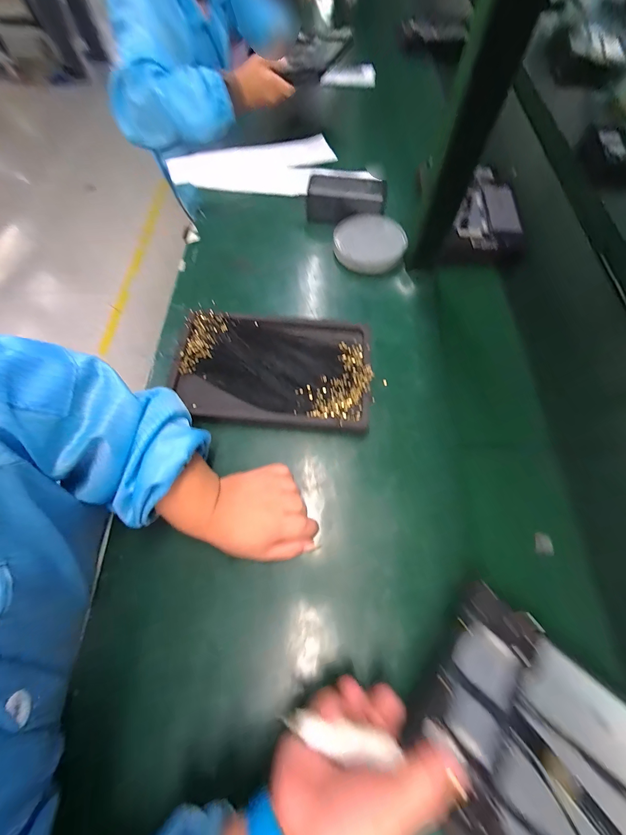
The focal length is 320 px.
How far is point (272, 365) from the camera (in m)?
0.387
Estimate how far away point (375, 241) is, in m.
0.480
